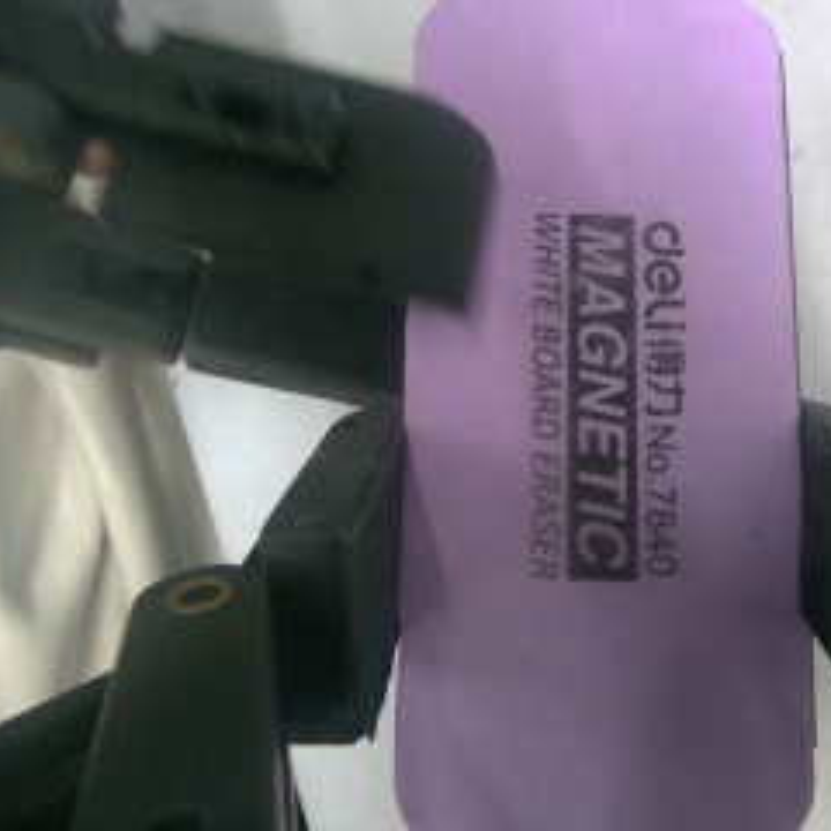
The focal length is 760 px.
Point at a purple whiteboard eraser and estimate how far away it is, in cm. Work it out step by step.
Pixel: (607, 708)
Endpoints: (406, 415), (798, 415)
Apparent span = 798 - 406 = 392 px
True span: about 4.6 cm
Distance from the camera = focal length * true span / apparent span = 760 * 4.6 / 392 = 8.9 cm
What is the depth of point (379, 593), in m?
0.080
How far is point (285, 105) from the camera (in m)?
0.081
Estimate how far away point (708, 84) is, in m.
0.091
